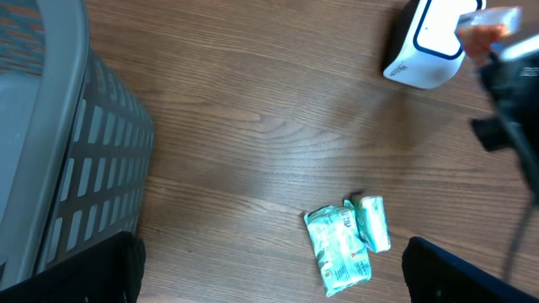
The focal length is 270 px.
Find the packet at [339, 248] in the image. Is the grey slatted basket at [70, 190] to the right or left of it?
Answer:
left
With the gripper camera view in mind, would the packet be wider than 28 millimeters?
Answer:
yes
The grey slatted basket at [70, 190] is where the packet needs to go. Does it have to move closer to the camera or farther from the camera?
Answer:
closer
